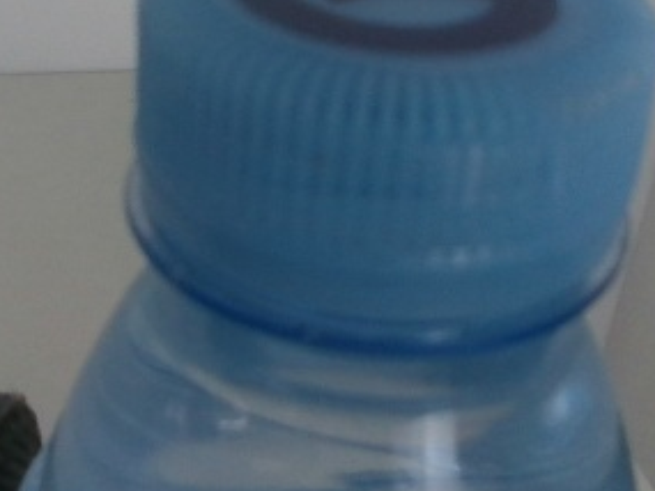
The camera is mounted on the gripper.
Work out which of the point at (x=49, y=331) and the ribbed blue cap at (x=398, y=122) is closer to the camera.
Looks like the point at (x=49, y=331).
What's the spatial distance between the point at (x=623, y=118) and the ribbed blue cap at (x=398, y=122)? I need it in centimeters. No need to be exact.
Close to 13 centimeters.
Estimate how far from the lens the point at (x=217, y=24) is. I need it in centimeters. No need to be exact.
Roughly 38 centimeters from the viewpoint.
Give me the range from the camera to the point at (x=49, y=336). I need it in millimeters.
That's 269 millimeters.
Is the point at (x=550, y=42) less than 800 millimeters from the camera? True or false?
true
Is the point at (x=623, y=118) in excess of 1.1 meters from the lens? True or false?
false
